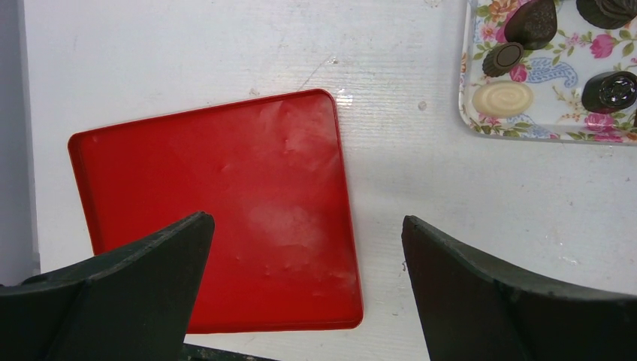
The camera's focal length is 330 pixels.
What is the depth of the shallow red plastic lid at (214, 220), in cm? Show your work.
Actual size ≈ 20.7 cm
Endpoints: (199, 110), (230, 332)
Size in the image = √((230 − 199)² + (332 − 110)²) = 224 px
Distance from the camera = focal length × actual size ÷ size in the image = 330 × 20.7 ÷ 224 = 30.5 cm
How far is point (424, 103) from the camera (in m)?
0.252
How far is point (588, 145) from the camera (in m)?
0.236
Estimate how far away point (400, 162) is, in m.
0.261
